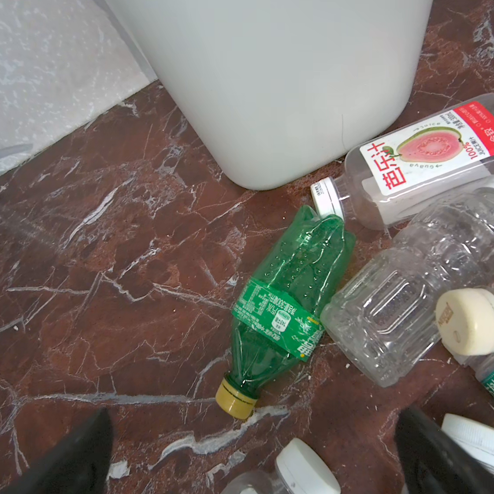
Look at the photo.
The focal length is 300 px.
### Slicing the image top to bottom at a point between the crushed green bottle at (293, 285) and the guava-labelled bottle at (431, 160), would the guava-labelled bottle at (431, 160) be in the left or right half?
Right.

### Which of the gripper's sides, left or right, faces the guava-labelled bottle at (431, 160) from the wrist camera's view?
Right.

